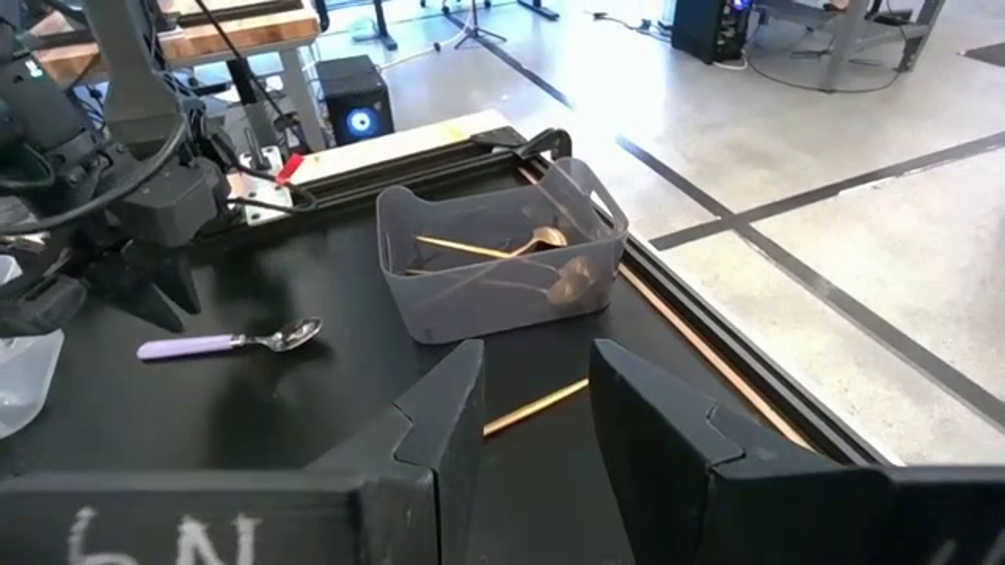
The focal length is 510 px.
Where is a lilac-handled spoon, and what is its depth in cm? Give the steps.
Position in the image: (302, 330)
Endpoints: (139, 357), (318, 332)
Span in pixels = √((318 − 139)² + (357 − 332)²) = 181 px
Actual span ≈ 15.8 cm
Depth = focal length × actual span / span in pixels = 510 × 15.8 / 181 = 44.5 cm
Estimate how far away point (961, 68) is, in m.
2.726
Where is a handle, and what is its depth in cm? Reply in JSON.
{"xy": [168, 347], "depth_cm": 43.6}
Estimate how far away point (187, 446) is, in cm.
37.0
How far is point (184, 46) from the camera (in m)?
1.259
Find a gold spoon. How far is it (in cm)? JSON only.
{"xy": [550, 236], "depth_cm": 50.1}
